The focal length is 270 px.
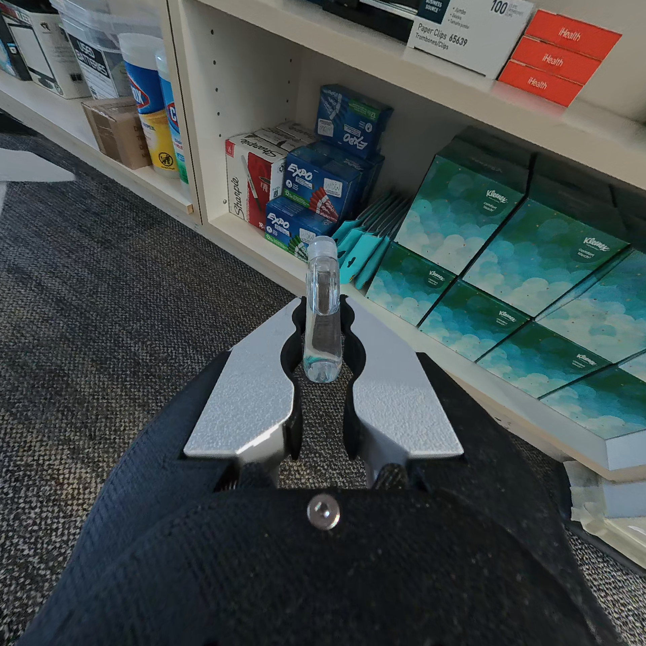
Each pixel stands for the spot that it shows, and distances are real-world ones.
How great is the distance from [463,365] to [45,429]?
2.183 feet

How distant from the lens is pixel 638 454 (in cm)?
39.5

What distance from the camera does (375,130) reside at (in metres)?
0.504

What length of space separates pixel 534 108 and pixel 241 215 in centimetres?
50.8

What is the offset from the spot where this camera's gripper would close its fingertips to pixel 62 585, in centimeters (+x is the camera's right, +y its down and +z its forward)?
(-4.2, 5.7, -10.8)

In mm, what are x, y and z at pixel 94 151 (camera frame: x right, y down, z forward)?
(-516, -386, 611)

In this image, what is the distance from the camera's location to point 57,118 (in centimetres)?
65.7

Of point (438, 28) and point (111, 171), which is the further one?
point (111, 171)

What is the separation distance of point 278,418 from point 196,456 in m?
0.020

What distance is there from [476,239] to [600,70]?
0.286 metres

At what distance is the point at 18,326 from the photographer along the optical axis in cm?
47.1

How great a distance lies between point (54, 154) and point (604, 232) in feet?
4.089

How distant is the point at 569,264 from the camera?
32.9 centimetres

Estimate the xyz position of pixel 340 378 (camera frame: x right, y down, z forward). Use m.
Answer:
(0.035, 0.111, 0.540)

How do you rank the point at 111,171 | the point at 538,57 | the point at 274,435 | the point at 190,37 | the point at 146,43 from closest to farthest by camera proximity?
the point at 274,435
the point at 538,57
the point at 190,37
the point at 146,43
the point at 111,171

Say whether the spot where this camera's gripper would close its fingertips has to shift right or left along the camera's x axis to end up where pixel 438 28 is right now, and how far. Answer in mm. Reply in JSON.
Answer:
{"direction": "right", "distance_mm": 132}

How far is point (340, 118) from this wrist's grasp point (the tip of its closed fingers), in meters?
0.525

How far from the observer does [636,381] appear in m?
0.366

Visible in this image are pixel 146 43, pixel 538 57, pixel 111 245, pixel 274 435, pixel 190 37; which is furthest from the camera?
pixel 111 245

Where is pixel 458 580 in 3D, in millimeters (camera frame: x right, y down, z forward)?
(21, 40, 42)

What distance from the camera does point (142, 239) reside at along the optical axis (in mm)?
653

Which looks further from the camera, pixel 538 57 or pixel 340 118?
pixel 340 118

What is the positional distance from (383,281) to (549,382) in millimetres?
312

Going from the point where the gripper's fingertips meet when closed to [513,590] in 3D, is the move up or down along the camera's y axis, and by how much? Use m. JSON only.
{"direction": "down", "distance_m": 0.055}

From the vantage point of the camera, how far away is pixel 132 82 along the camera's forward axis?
1.563 feet

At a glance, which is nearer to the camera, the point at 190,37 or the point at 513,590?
the point at 513,590

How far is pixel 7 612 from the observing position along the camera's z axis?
0.290 meters
